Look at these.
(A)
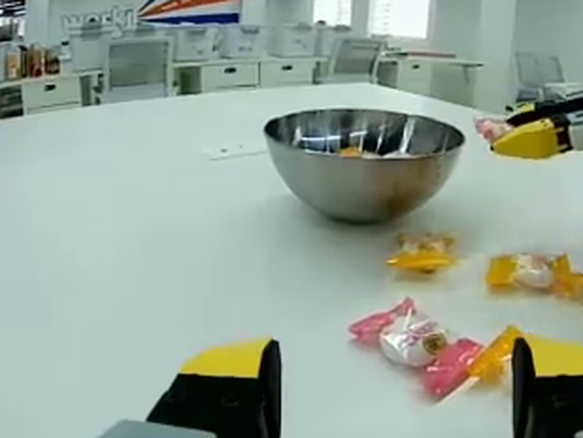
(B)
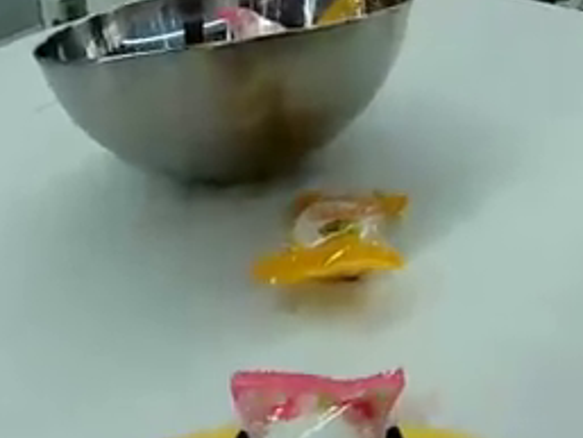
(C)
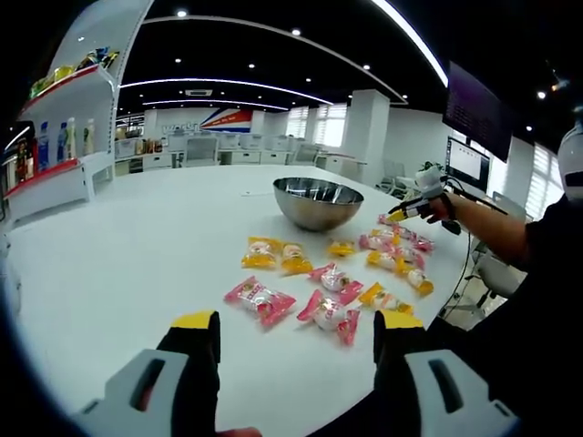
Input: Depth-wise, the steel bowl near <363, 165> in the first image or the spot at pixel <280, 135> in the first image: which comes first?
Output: The steel bowl near <363, 165> in the first image is nearer.
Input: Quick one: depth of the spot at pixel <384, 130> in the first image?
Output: About 17.5 inches.
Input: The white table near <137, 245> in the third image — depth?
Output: It's about 10.3 inches away.
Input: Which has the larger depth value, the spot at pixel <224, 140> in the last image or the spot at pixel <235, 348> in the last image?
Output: The spot at pixel <224, 140> in the last image sits farther back.
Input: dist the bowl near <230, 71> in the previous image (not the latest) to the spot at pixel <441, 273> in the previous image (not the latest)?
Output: Around 4.3 inches.
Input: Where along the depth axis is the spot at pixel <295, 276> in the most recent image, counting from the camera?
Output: Looks like 10.9 inches.
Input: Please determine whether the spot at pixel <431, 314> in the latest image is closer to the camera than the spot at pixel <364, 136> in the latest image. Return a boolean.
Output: True
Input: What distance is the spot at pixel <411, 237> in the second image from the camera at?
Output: I'd estimate 8.0 inches.
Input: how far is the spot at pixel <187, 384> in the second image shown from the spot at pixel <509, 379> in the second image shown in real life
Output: My estimate is 4.1 inches.
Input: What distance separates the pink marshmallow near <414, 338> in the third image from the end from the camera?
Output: 8.7 inches.
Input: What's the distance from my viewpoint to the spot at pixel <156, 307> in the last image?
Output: Depth: 6.7 inches.
